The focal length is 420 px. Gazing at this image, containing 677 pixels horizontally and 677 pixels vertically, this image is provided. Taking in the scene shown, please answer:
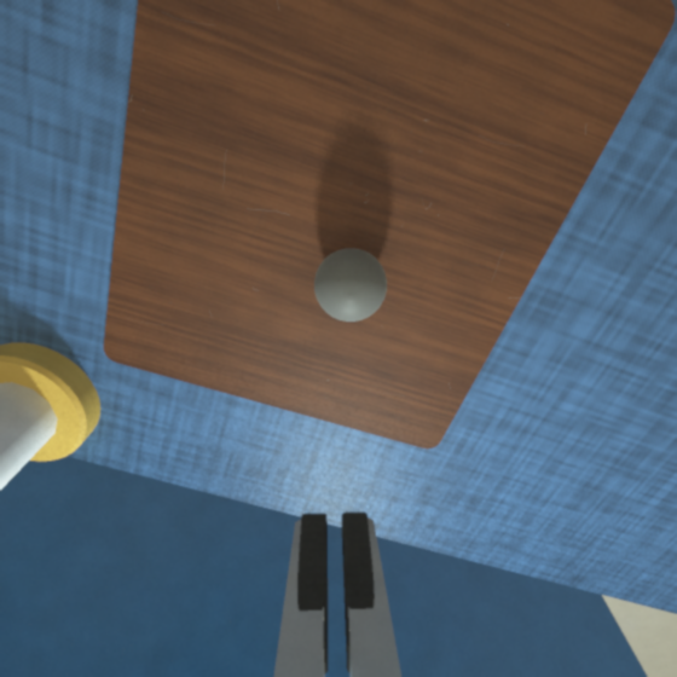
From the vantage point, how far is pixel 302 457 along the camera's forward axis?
335mm

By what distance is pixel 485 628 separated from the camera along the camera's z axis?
2.168ft

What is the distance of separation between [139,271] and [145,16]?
0.135 metres

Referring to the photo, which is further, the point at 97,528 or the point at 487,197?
the point at 97,528

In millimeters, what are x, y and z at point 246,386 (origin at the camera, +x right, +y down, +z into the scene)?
(-67, 35, 304)

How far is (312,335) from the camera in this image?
286 millimetres

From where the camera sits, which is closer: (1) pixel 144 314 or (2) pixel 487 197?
(2) pixel 487 197

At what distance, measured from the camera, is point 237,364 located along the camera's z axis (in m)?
0.296

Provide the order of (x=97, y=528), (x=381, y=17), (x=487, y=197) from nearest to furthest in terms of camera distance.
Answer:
(x=381, y=17), (x=487, y=197), (x=97, y=528)

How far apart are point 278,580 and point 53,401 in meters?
0.463

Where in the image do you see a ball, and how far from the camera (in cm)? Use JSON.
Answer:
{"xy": [351, 284], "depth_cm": 22.6}

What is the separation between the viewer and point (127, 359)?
11.63 inches

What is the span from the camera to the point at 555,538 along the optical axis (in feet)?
1.219

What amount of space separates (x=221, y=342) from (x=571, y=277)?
23.4 cm

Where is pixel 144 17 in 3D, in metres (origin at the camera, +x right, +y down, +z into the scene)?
(-0.097, -0.161, 0.210)

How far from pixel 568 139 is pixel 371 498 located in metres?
0.291

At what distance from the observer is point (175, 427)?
323 millimetres

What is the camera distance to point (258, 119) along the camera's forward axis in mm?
229
